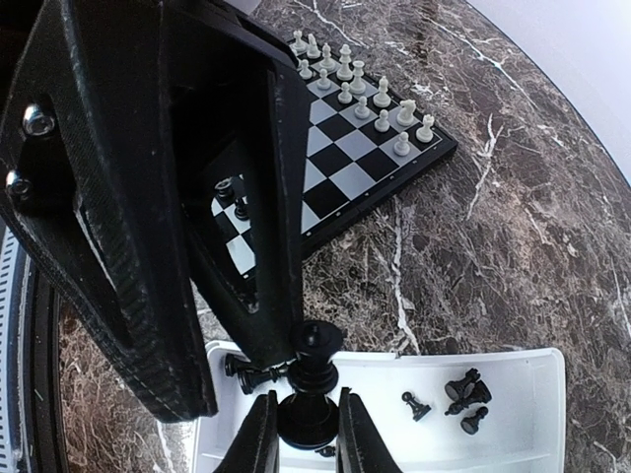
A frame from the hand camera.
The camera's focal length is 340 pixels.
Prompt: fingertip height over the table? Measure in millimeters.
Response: The drop is 163 mm.

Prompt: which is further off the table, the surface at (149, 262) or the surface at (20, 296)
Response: The surface at (149, 262) is higher.

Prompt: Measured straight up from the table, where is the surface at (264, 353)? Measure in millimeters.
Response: Its height is 179 mm.

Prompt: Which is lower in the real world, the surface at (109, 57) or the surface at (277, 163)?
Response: The surface at (277, 163) is lower.

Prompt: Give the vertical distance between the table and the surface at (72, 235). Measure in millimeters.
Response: Its height is 213 mm.

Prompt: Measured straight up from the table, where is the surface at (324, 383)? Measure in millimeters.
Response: Its height is 179 mm.

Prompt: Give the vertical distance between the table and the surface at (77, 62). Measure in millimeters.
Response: It's 249 mm up.

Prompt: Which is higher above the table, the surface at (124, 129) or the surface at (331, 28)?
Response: The surface at (124, 129) is higher.

